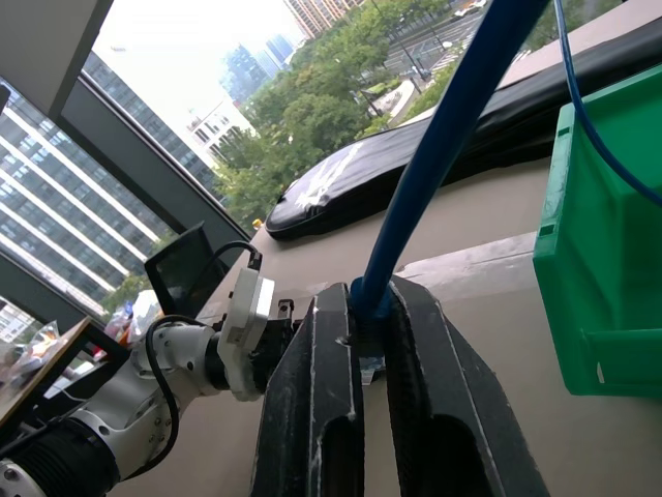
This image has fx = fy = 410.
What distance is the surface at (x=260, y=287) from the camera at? 296 mm from the camera.
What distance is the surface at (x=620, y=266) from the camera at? 244 mm from the camera.
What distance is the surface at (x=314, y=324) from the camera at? 75 mm from the camera.
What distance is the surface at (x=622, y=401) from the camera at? 190 mm from the camera.
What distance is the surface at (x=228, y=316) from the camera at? 283 mm from the camera.
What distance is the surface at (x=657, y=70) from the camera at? 248 mm from the camera.
